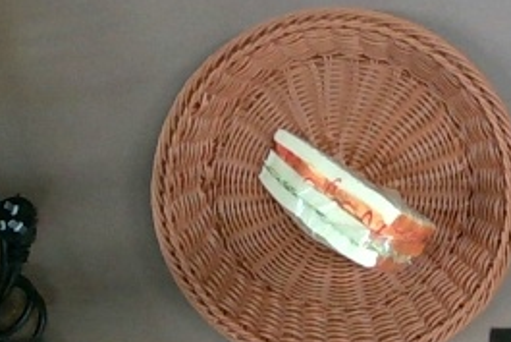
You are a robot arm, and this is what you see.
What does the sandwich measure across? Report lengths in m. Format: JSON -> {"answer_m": 0.054}
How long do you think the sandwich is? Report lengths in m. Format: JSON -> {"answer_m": 0.141}
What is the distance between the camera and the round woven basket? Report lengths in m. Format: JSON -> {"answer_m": 0.624}
